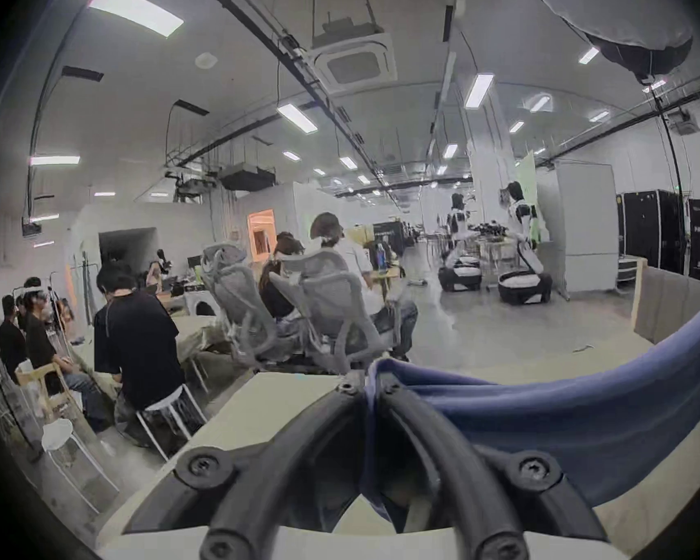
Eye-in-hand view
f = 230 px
Prompt: How far is the spot at [551, 209] from where the picture was taken?
Response: 2.26 meters

Prompt: How far is the spot at [429, 347] from where the picture was taken?
Response: 1.98 meters

Prompt: How far is the spot at [531, 309] from where the picture was taken?
Response: 2.15 meters

Prompt: How far is the spot at [240, 298] from where the picture was taken?
Response: 1.24 meters

Prompt: How far is the spot at [515, 328] from where the picture was taken?
Response: 1.86 meters

Prompt: How far is the spot at [454, 275] from where the picture was taken?
Response: 3.31 meters

